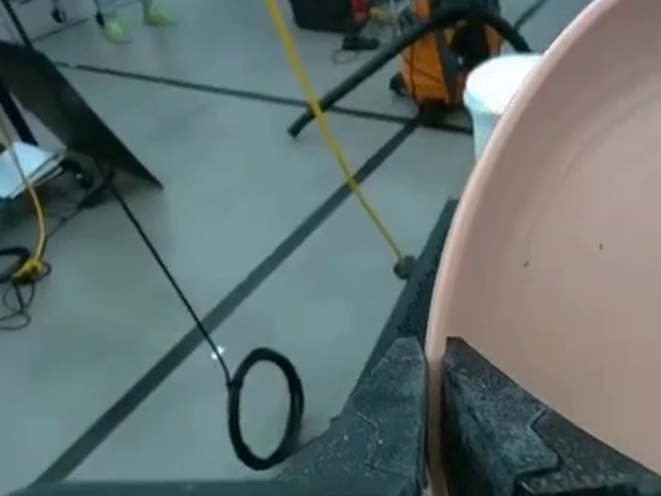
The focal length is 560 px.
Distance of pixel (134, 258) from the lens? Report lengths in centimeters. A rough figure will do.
211 cm

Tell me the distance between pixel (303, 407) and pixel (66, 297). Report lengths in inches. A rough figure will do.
41 in

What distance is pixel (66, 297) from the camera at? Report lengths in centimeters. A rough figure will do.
201 cm

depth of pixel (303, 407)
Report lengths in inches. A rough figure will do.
55 in

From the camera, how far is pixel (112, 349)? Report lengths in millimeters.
1771 mm

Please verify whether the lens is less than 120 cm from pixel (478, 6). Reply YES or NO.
NO

